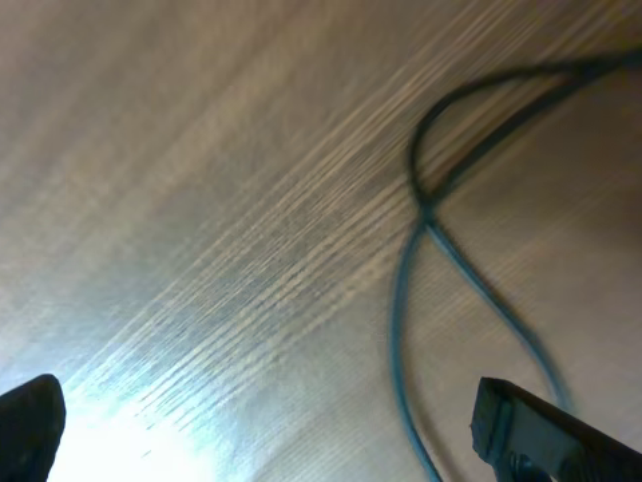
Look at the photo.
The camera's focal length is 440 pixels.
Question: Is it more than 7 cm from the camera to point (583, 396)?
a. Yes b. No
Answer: a

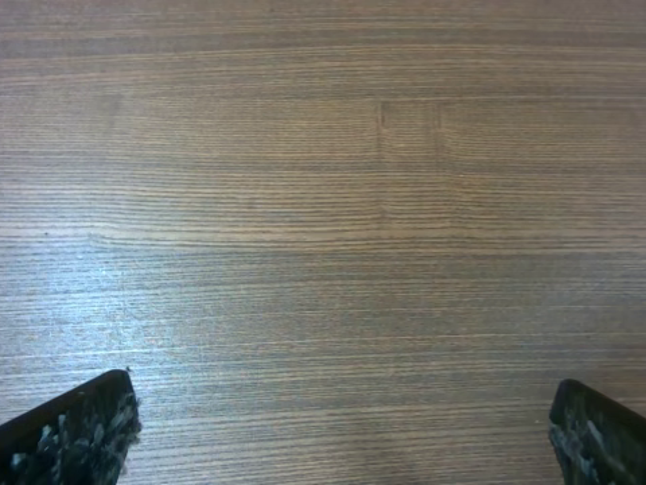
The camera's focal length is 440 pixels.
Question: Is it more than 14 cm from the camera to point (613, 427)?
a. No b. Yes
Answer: a

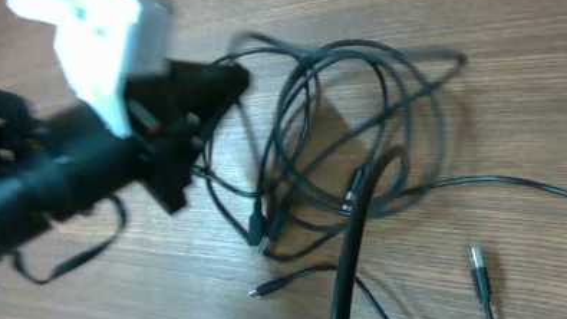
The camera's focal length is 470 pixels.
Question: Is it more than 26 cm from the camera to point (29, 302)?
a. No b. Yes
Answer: b

